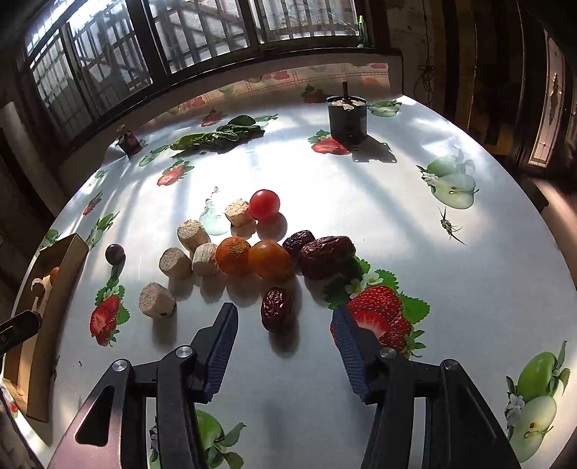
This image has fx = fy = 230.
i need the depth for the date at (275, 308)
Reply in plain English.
I'd say 143 mm.
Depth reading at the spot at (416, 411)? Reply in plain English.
Approximately 91 mm.
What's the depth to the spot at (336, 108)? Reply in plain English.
Its depth is about 277 mm.
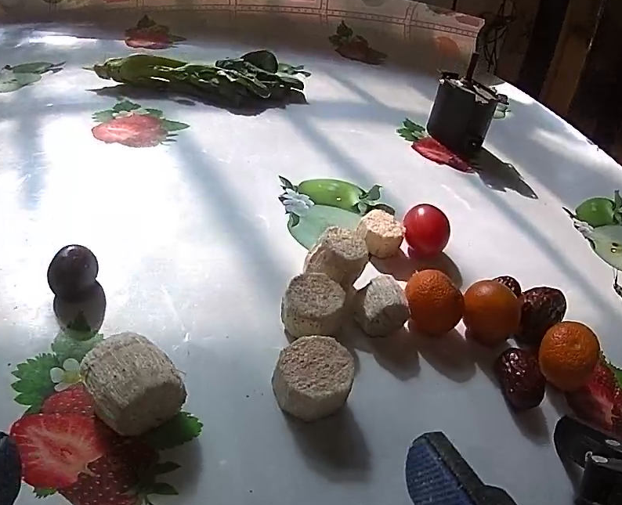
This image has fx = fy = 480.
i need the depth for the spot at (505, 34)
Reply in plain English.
I'd say 1333 mm.
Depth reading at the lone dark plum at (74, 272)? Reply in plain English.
Approximately 195 mm.
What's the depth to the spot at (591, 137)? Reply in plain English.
Its depth is about 1254 mm.
